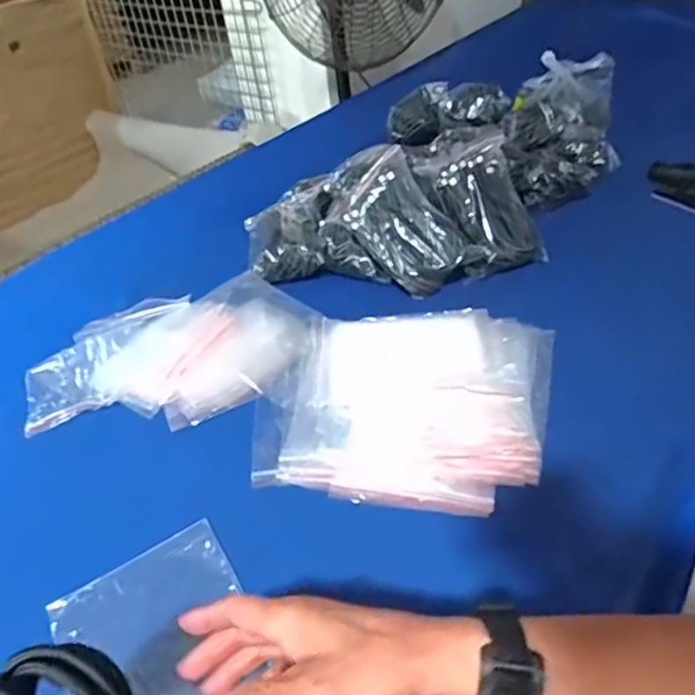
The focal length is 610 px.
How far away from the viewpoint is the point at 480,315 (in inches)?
31.05

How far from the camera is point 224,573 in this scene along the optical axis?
0.561 m

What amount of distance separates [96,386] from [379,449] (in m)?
0.389

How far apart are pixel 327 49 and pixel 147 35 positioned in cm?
123.4

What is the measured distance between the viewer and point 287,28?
1518 mm

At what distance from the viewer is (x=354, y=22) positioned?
5.301 feet

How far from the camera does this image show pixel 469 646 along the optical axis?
1.102 feet

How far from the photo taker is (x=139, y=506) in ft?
2.107

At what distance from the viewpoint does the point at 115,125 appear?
2494mm

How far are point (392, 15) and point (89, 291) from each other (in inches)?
42.20

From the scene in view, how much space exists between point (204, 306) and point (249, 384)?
0.159 m

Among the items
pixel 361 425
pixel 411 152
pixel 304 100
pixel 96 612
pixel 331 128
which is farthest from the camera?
pixel 304 100

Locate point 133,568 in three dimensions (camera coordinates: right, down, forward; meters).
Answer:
(-0.203, 0.210, 0.575)

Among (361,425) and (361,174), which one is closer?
(361,425)

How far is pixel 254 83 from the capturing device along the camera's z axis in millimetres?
2158

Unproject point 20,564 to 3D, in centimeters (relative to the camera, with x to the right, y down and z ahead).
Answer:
(-32.5, 21.6, 60.3)

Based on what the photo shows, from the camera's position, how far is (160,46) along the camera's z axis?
249.2cm

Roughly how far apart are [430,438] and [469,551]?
114 mm

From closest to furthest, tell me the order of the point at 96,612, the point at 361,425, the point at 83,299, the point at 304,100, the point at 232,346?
the point at 96,612, the point at 361,425, the point at 232,346, the point at 83,299, the point at 304,100

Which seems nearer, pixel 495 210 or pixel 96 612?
pixel 96 612

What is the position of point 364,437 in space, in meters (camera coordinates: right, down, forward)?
(0.018, 0.095, 0.639)

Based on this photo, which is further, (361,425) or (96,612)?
(361,425)

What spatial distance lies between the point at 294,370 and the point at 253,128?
1.746m
